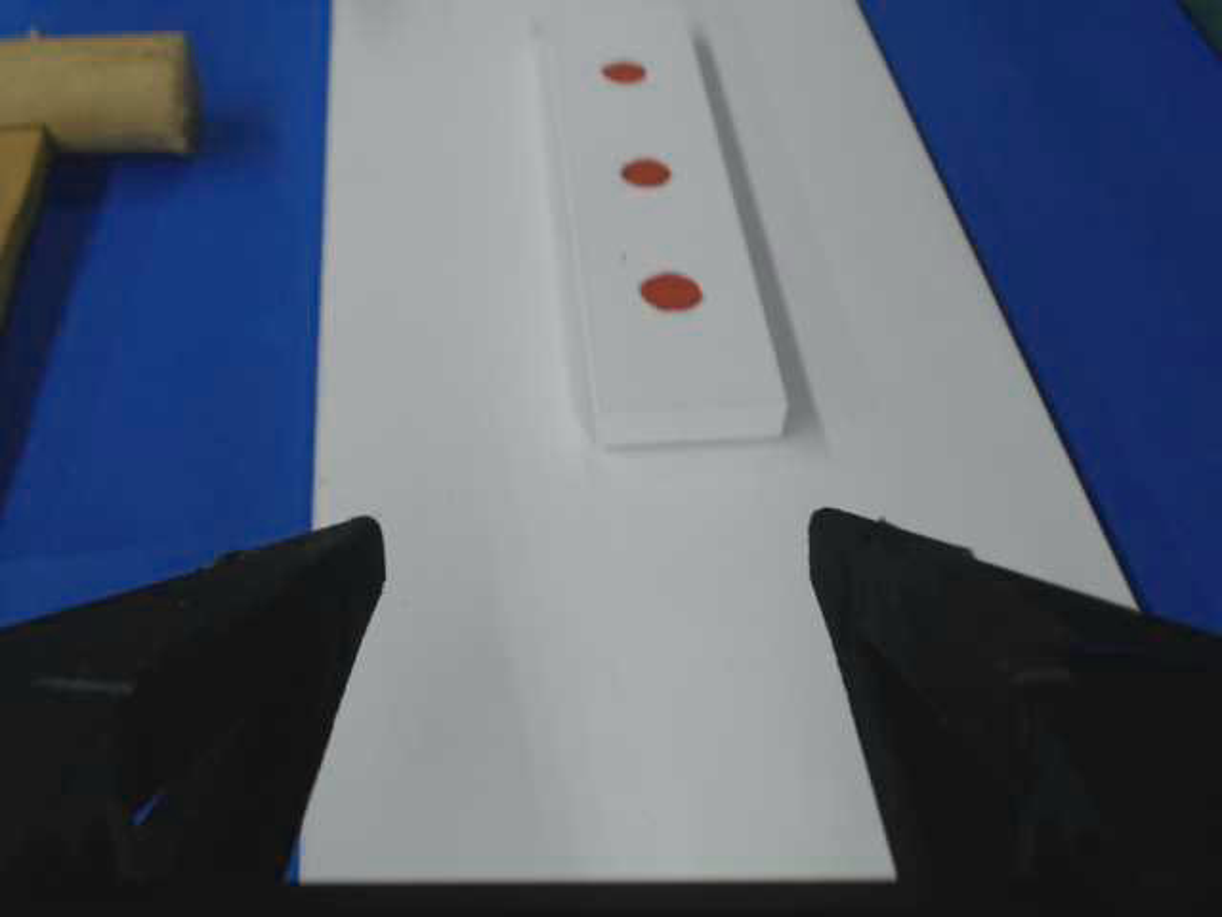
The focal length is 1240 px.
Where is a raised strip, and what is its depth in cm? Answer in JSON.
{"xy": [688, 392], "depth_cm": 36.3}
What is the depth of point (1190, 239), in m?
0.453
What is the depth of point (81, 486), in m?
0.363
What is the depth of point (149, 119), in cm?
44.2
